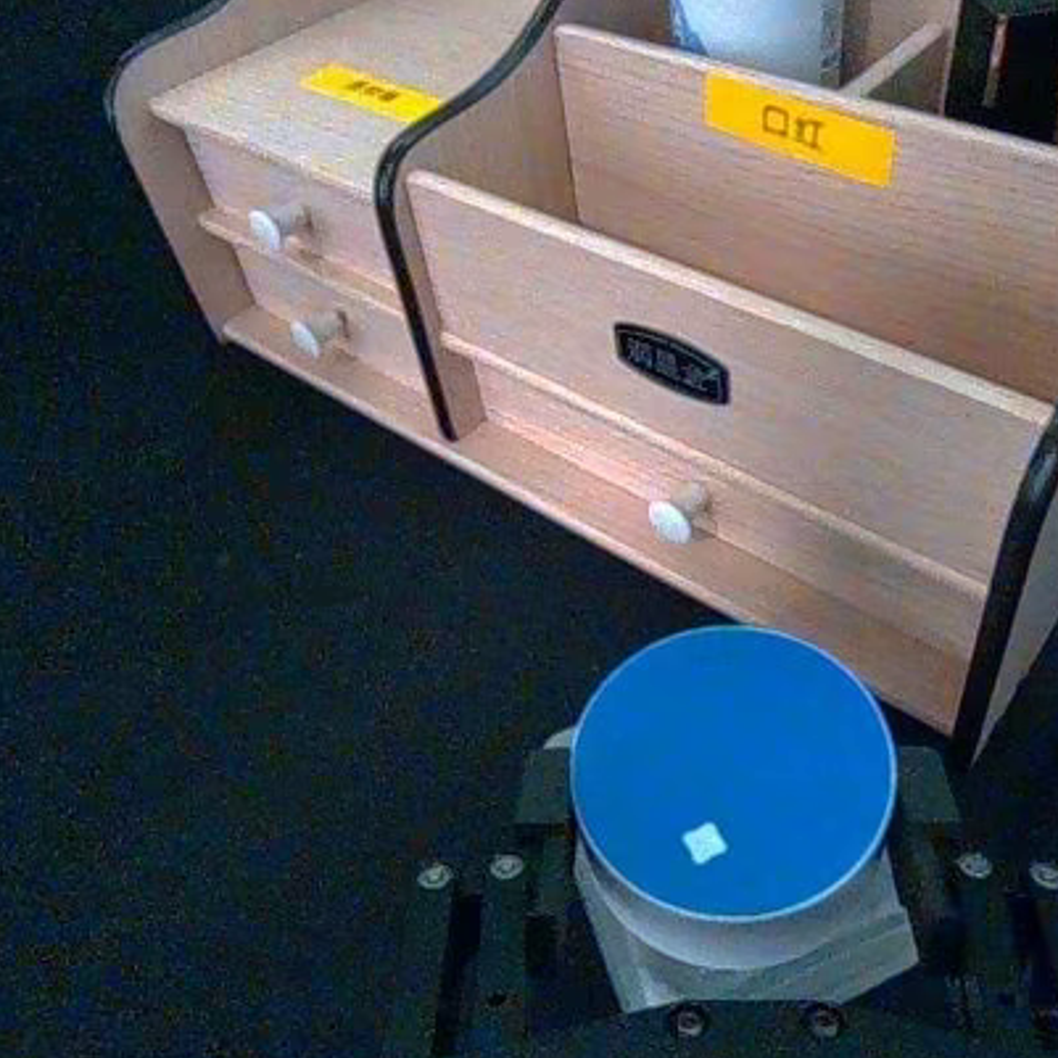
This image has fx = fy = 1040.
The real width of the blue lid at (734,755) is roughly 4.6cm.
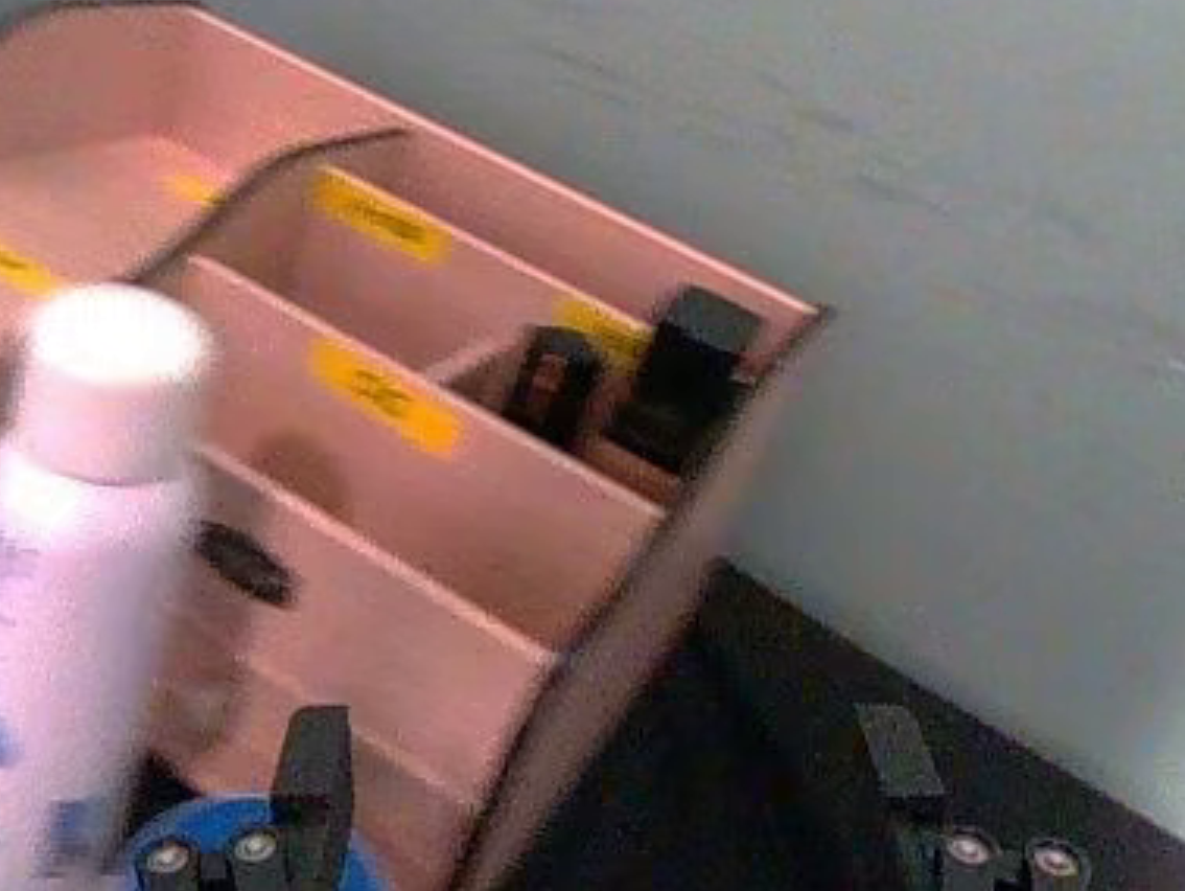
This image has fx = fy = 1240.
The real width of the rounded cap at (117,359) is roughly 3.3cm.
